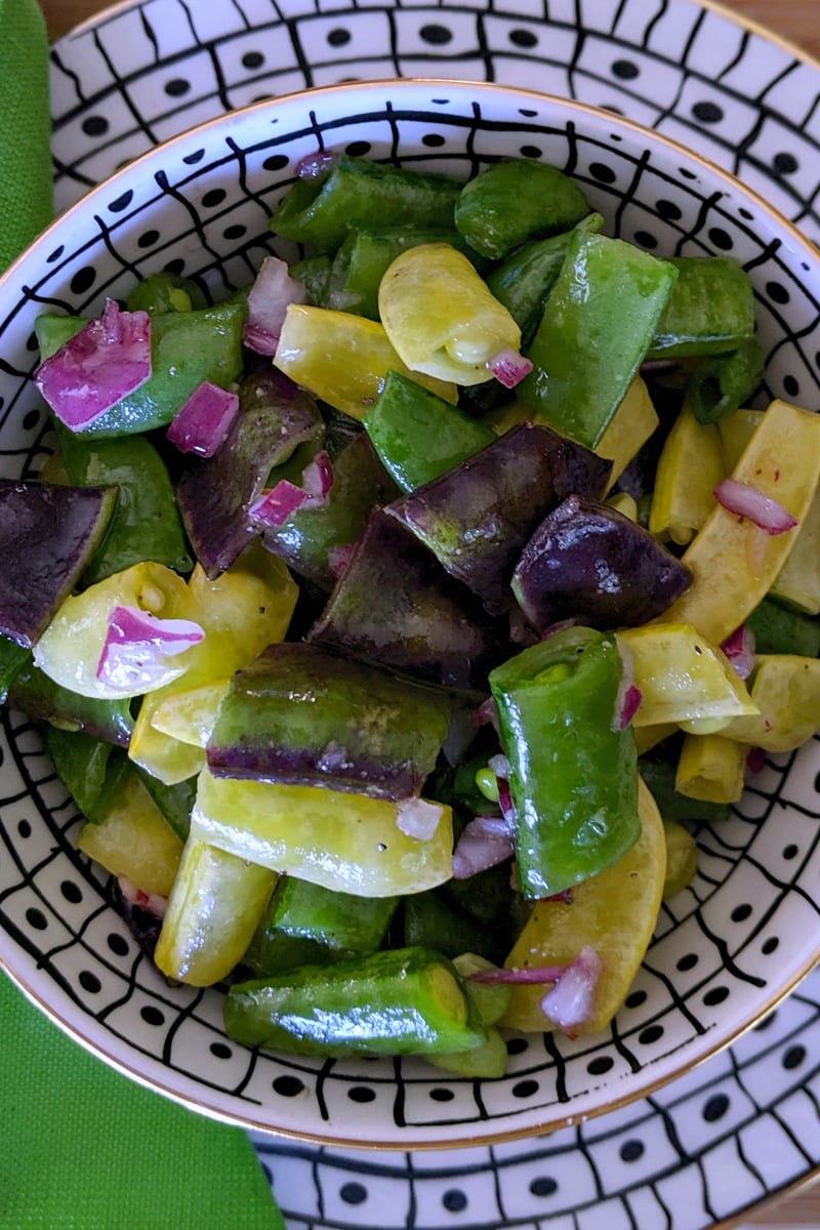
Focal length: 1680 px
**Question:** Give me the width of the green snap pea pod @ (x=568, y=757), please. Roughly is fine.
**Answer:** 18 mm

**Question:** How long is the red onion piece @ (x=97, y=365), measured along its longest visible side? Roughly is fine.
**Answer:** 20 mm

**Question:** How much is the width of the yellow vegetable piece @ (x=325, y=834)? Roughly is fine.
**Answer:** 14 mm

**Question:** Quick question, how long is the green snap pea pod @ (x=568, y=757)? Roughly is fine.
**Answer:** 35 mm

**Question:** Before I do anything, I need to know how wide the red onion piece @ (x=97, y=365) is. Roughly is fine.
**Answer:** 12 mm

